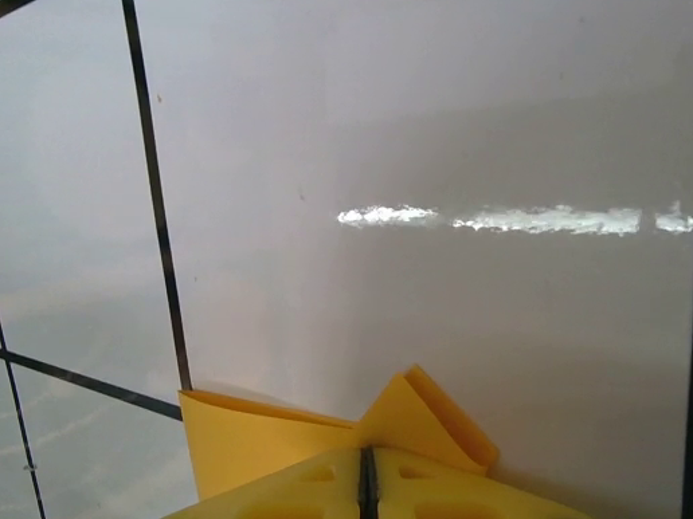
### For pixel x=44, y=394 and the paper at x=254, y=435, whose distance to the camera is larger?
Pixel x=44, y=394

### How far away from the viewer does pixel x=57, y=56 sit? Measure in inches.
Approx. 4.9 inches

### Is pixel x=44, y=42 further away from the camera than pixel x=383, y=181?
Yes

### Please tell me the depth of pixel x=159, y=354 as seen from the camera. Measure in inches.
Approx. 4.9 inches

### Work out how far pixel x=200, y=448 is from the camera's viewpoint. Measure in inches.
Approx. 4.8 inches

